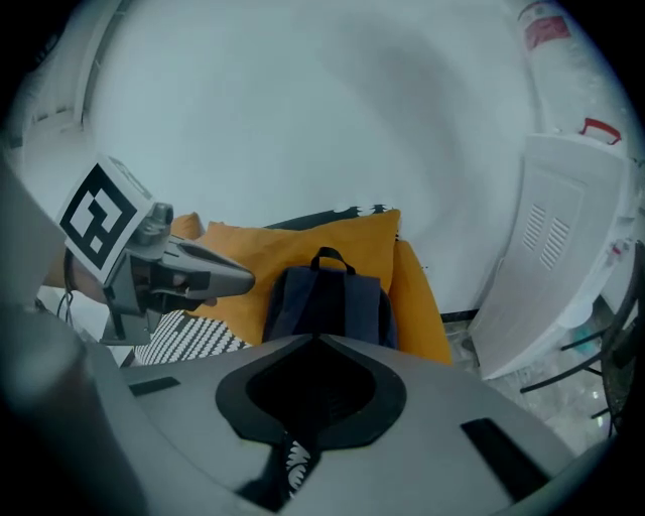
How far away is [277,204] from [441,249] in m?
0.549

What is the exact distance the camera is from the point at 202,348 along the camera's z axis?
0.458 m

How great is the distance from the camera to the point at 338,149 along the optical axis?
0.341 m

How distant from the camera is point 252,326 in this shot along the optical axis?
36.1cm

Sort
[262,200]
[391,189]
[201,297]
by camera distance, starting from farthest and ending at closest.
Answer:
1. [262,200]
2. [391,189]
3. [201,297]

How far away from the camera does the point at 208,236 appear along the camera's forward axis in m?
0.382

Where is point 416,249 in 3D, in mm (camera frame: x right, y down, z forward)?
(304, -23, 440)

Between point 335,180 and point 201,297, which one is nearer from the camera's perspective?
point 201,297

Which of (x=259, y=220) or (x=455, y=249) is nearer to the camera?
(x=455, y=249)

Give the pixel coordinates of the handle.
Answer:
[330,250]

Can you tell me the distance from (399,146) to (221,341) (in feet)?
2.729

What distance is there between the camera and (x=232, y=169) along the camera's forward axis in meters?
0.428

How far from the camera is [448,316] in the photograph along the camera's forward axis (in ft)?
1.921

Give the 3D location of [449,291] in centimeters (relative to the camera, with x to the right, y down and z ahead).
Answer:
(50.9, 13.9, 49.1)

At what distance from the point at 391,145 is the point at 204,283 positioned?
1.458 ft

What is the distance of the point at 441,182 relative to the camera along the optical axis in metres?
0.312

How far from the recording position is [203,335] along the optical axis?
0.519 meters

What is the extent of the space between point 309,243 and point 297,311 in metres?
0.141
